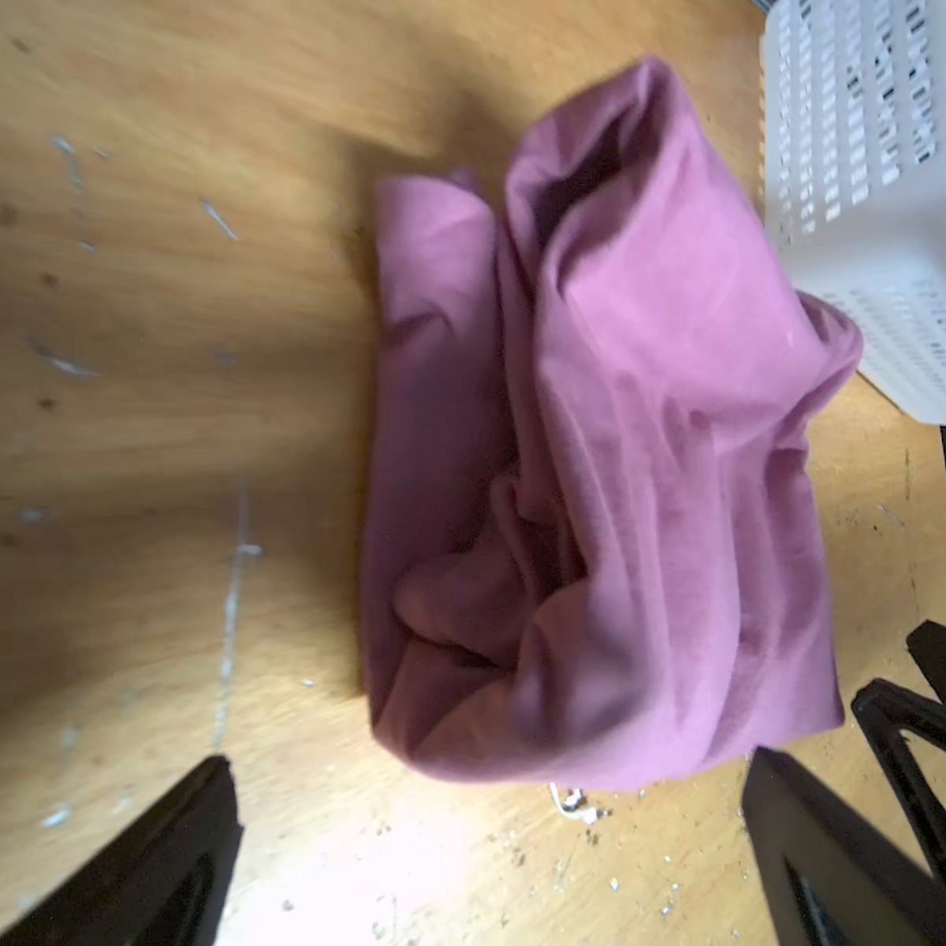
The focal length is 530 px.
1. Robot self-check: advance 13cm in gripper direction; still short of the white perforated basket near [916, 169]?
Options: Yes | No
Yes
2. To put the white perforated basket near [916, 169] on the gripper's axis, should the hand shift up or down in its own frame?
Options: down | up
up
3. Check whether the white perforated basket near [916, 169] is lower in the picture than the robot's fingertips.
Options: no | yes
no
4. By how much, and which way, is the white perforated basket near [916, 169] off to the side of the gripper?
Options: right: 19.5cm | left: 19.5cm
right: 19.5cm
